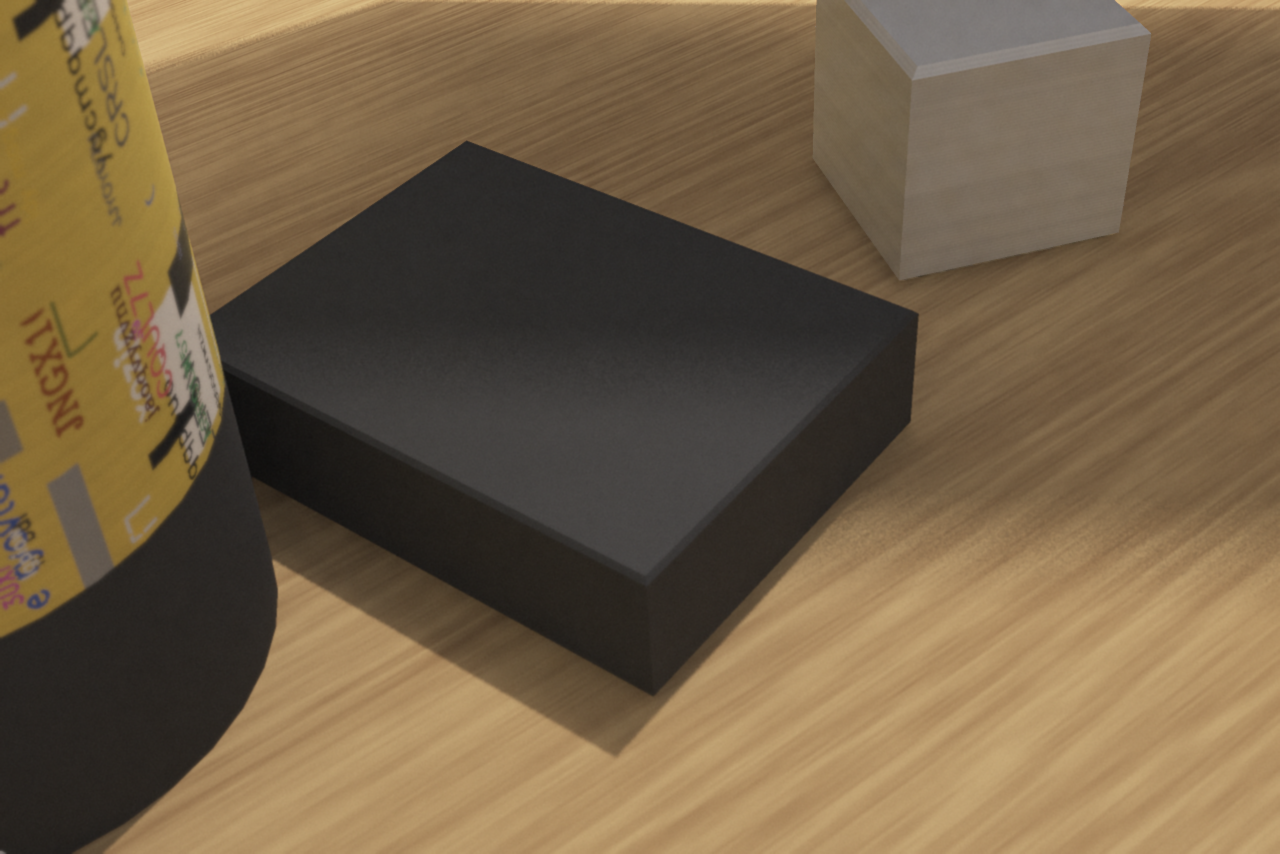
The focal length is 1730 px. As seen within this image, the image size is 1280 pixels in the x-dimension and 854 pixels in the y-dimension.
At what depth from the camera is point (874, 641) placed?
0.804ft

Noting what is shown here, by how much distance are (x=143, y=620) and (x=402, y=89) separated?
0.600 feet

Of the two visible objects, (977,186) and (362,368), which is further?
(977,186)

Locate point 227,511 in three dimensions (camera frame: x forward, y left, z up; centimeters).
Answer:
(22.9, 5.5, -1.1)

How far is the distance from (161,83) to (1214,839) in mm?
269

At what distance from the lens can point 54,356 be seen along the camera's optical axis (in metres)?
0.187

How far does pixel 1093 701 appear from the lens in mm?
235

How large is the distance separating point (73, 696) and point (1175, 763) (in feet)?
0.462

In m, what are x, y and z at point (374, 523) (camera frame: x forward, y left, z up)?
(0.260, 0.040, -0.015)

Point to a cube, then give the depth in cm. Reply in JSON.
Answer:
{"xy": [977, 123], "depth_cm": 29.0}

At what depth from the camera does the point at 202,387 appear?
0.718 feet

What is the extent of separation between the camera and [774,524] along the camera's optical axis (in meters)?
0.250

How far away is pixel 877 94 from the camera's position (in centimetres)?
29.7

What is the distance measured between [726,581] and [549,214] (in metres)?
0.078

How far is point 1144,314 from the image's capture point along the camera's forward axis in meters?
0.299

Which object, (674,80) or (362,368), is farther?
(674,80)

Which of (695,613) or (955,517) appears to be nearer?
(695,613)

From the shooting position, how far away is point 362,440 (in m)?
0.248
